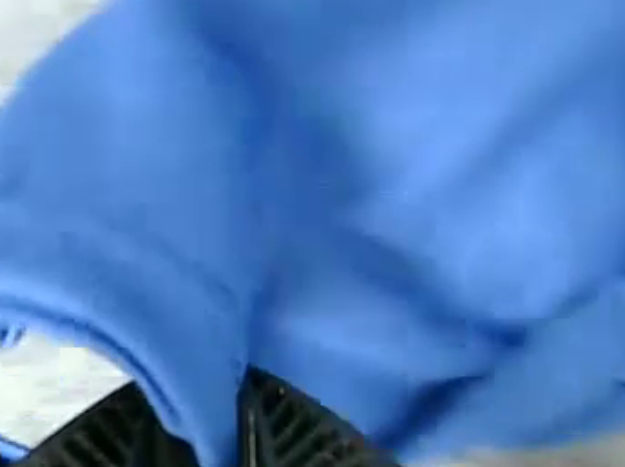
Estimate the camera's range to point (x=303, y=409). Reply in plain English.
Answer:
Depth: 0.113 meters.
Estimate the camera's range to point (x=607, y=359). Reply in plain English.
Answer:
Depth: 0.197 meters.
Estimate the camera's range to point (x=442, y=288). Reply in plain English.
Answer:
Depth: 0.195 meters.
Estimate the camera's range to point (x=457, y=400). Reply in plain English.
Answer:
Depth: 0.199 meters.
